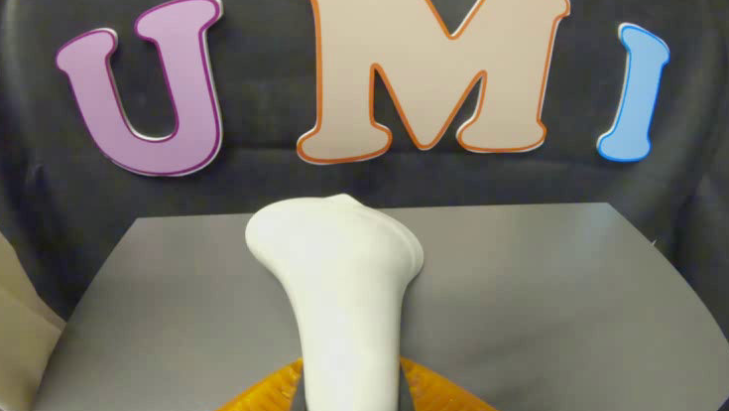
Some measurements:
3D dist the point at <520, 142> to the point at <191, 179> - 0.438 m
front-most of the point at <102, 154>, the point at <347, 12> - The point at <347, 12>
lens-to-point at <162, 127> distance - 0.334 m
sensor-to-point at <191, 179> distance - 0.384 m
